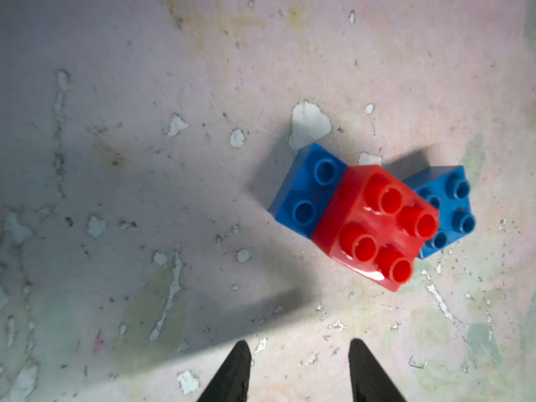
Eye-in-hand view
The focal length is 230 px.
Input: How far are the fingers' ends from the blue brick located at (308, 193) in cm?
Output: 5.8 cm
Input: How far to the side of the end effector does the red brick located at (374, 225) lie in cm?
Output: 2.5 cm to the right
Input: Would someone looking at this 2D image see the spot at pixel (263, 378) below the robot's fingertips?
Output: yes
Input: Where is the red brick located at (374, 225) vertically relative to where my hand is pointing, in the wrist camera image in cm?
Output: 5.1 cm up
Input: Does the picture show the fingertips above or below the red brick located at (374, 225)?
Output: below
